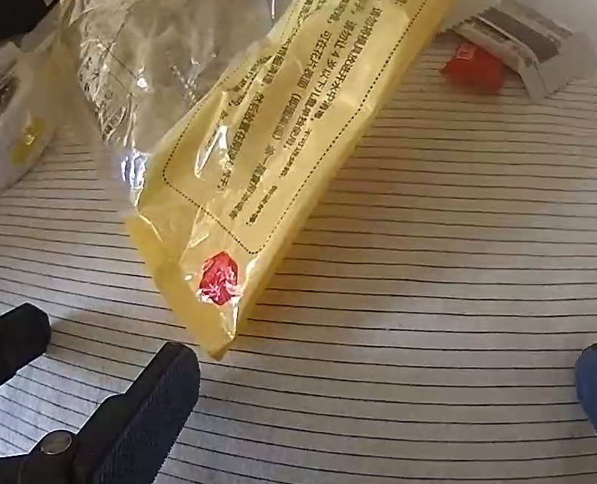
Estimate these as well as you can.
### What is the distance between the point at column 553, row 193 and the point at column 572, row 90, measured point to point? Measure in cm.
roughly 5.2 cm

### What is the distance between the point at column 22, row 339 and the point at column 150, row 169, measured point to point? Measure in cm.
roughly 6.9 cm

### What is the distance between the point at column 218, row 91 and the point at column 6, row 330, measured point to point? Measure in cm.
roughly 10.0 cm

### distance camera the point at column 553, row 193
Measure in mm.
roughly 125 mm

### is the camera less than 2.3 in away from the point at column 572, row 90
no

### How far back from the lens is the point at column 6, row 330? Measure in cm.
roughly 12.1 cm

